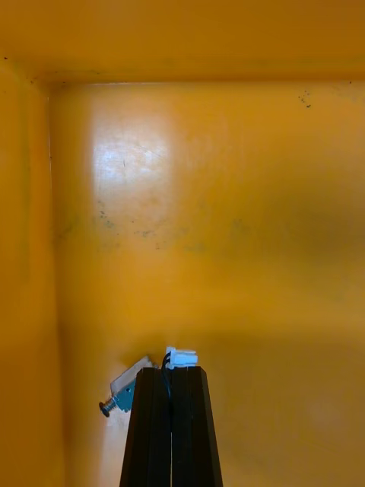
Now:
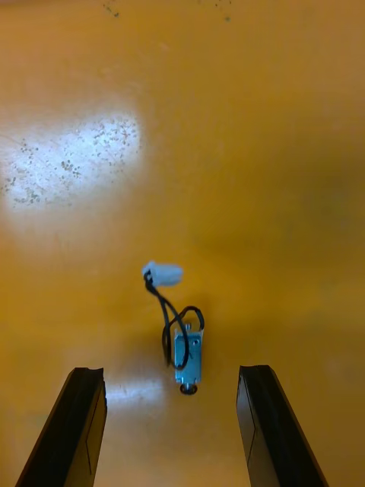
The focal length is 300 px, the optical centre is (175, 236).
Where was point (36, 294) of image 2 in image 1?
[183, 331]
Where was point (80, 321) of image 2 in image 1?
[220, 360]
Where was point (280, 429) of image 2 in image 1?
on the gripper
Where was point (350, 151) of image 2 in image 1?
out of view
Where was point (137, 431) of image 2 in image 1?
[249, 466]
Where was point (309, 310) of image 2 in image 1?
out of view
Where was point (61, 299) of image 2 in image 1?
[207, 338]
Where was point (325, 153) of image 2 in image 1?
out of view
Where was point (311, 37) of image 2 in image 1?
out of view
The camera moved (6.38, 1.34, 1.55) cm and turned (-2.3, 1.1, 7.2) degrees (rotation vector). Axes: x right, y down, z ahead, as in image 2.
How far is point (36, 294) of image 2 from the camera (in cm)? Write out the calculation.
Same point in image 1: (183, 331)
Lens distortion: small
With the camera's turn undone = (183, 331) rotated by (2.3, -1.1, -7.2) degrees = (188, 317)
Shift in x = 188 − 36 = 152 px
Pixels from centre = 188 − 175 = 13 px
Depth = (focal length × move right − pixels from centre × move ahead) ÷ shift = (300 × 6.38 − 13 × 1.55) ÷ 152 = (1914 − 20.15) ÷ 152 = 1893.85 ÷ 152 = 12.5 cm
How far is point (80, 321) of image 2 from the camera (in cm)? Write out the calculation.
Same point in image 1: (220, 360)
Lens distortion: small
With the camera's turn undone = (220, 360) rotated by (2.3, -1.1, -7.2) degrees = (228, 340)
Shift in x = 228 − 80 = 148 px
Pixels from centre = 228 − 175 = 53 px
Depth = (focal length × move right − pixels from centre × move ahead) ÷ shift = (300 × 6.38 − 53 × 1.55) ÷ 148 = (1914 − 82.15) ÷ 148 = 1831.85 ÷ 148 = 12.4 cm
